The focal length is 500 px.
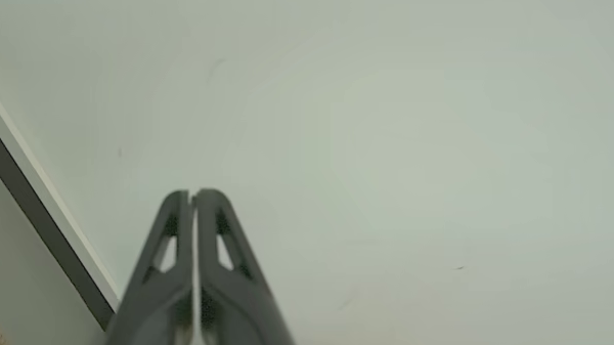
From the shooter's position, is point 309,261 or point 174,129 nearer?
point 174,129

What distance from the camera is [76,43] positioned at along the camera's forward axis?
580mm

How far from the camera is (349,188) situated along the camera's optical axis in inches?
28.45

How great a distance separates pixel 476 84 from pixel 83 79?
486 mm

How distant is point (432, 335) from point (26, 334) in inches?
25.25

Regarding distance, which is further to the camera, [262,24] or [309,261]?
[309,261]

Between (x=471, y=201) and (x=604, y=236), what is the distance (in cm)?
19.2

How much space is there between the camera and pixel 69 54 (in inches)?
23.09

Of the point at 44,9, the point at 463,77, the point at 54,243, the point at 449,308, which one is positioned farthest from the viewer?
the point at 449,308

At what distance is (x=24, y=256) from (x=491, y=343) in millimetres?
759

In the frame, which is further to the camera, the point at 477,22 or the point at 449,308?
the point at 449,308

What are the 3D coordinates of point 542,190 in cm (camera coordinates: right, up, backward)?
(30.1, -2.3, -74.0)

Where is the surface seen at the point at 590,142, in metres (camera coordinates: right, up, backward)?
(0.341, 0.038, -0.704)

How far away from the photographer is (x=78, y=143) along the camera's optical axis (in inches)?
25.82

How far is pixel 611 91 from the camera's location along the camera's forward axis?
668 mm

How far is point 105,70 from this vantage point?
0.603m

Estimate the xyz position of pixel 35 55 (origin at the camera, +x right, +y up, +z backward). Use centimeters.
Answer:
(-34.7, 15.3, -58.4)

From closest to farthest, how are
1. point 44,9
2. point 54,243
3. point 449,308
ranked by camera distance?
1. point 44,9
2. point 54,243
3. point 449,308

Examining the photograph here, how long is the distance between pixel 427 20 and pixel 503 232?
1.096 ft

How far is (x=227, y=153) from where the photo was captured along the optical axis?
0.680 metres

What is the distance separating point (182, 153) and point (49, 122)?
193mm

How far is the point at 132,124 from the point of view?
64.6 centimetres

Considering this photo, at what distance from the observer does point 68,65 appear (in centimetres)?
59.4
